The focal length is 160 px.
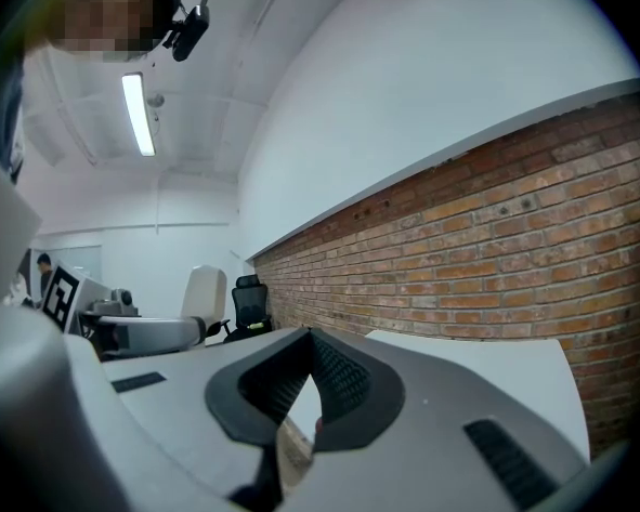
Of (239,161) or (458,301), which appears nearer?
(458,301)

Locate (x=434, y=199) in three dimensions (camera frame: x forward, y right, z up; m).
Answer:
(0.554, 0.455, 0.220)

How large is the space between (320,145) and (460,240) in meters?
0.86

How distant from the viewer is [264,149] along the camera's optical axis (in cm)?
159.3

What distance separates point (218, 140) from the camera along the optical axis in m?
1.89

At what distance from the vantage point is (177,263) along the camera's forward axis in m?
2.10

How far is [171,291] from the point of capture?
1983mm

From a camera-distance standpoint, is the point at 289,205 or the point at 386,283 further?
the point at 289,205

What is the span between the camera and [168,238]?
6.764ft

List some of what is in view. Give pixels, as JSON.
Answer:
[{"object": "white chair", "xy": [203, 296]}]

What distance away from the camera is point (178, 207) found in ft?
7.22

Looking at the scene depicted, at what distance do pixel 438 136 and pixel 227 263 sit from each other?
9.755ft

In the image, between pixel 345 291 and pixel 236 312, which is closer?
pixel 345 291

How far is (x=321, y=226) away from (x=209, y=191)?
8.779 ft

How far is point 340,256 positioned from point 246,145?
245.0 centimetres

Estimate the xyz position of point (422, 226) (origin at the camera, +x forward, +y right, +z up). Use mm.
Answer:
(608, 424, 119)

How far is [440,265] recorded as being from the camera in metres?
0.56

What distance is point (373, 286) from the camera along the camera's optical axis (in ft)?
2.72
